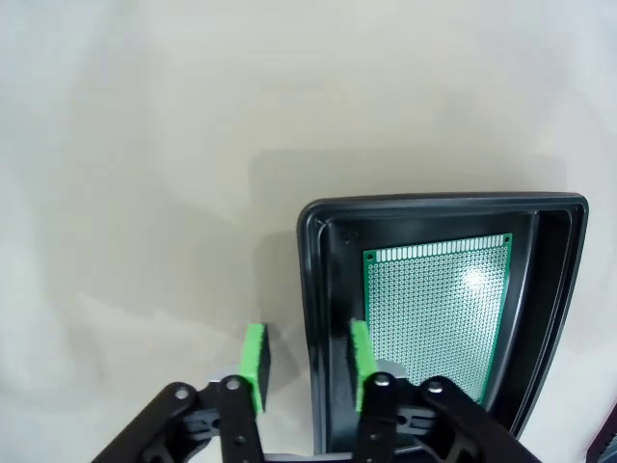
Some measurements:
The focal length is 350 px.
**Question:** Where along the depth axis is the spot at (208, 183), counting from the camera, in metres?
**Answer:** 0.144 metres.

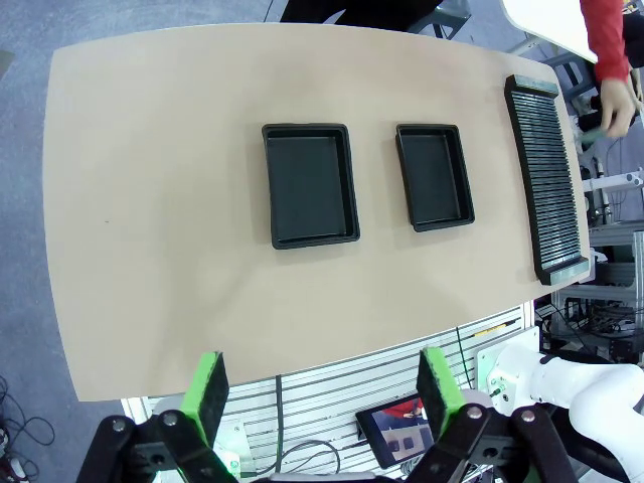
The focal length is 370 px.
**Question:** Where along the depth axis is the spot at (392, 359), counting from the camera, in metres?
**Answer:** 0.761 metres.

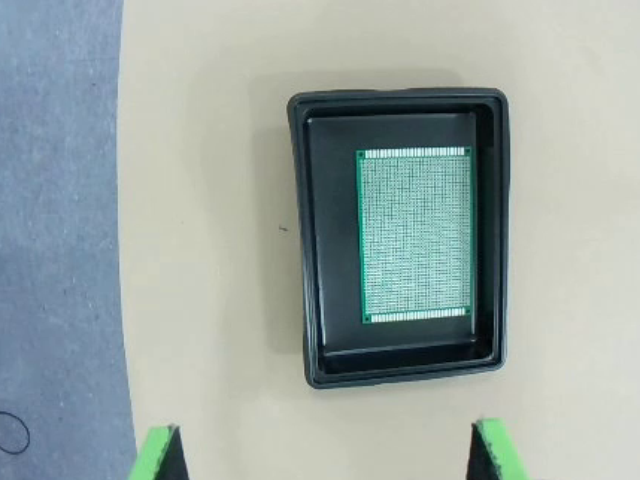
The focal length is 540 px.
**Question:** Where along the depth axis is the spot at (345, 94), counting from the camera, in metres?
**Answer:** 0.310 metres.

